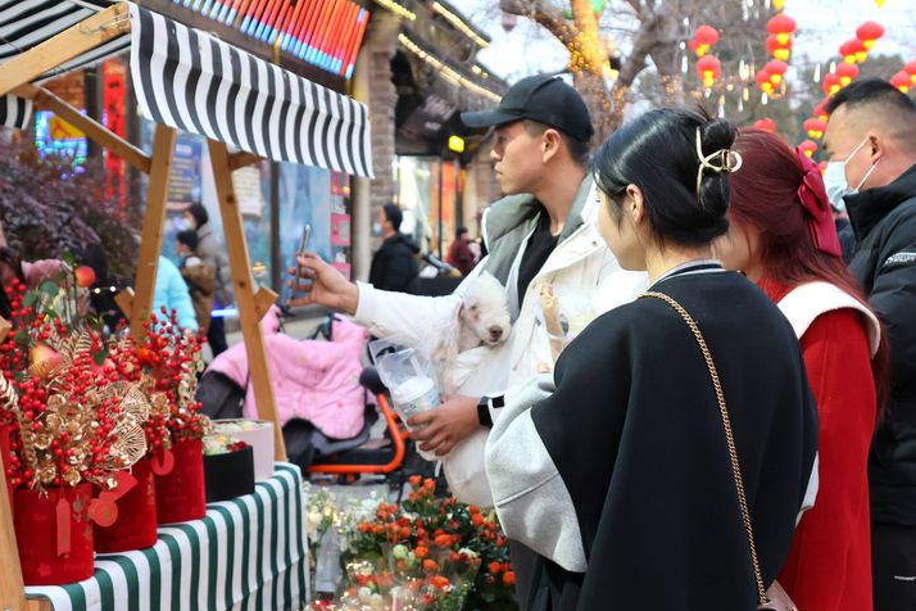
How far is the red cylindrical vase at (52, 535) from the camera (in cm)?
278.1
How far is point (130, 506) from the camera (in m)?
3.111
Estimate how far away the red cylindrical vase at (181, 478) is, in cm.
346.1
